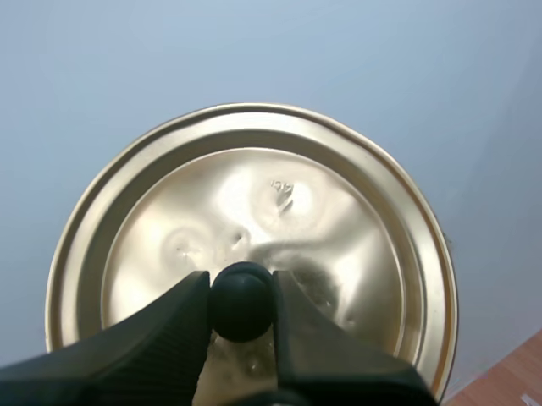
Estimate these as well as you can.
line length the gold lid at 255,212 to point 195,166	3.7 centimeters
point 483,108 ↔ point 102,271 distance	45.6 centimeters
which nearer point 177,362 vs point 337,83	point 177,362
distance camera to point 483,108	41.3 centimeters
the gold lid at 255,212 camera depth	15.6 centimeters
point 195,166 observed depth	15.9 centimeters
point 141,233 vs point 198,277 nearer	point 198,277
